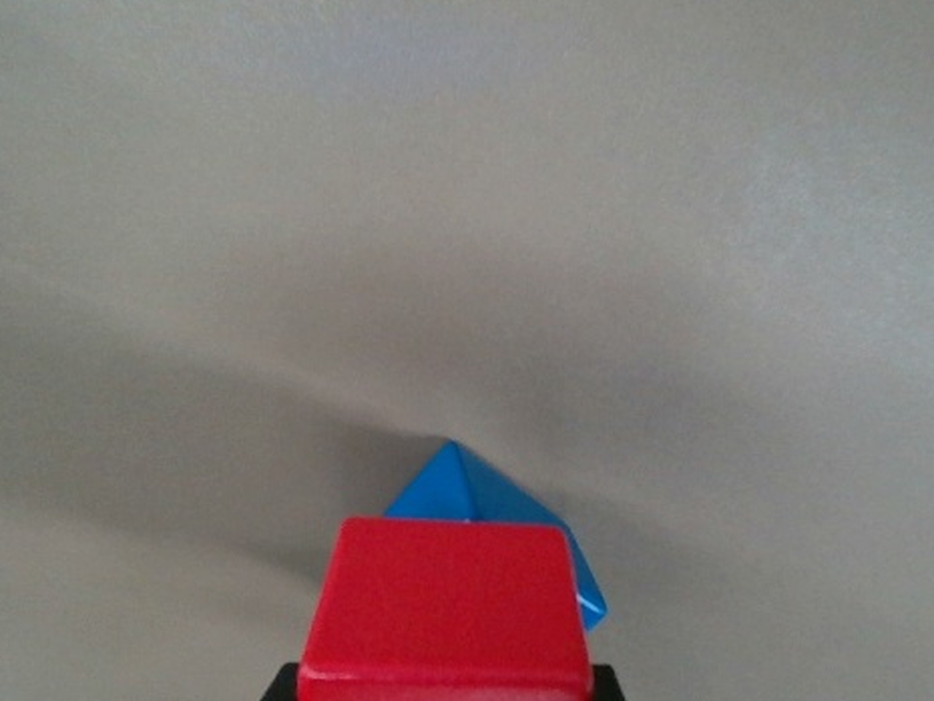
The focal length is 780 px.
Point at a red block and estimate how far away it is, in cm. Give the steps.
Position in the image: (442, 689)
Edge pixels: (297, 692), (591, 696)
Size in the image = √((591 − 297)² + (696 − 692)²) = 294 px
Actual size ≈ 5.0 cm
Depth = focal length × actual size ÷ size in the image = 780 × 5.0 ÷ 294 = 13.3 cm
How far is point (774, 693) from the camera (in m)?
0.289
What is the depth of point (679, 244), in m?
0.221
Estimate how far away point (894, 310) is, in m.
0.239
